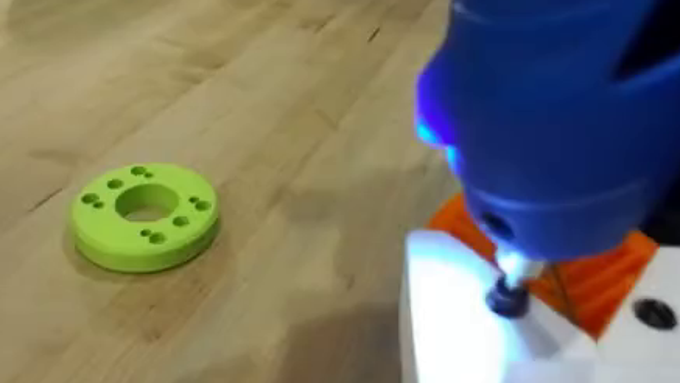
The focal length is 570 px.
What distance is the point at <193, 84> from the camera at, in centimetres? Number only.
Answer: 52.5
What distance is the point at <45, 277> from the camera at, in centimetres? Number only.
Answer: 34.2
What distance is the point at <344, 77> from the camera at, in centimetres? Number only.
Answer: 57.3
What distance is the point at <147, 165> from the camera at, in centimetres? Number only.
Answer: 39.8
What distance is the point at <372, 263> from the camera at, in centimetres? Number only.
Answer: 37.5
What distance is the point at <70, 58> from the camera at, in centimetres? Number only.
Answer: 53.6
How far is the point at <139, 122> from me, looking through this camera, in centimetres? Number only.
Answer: 47.1
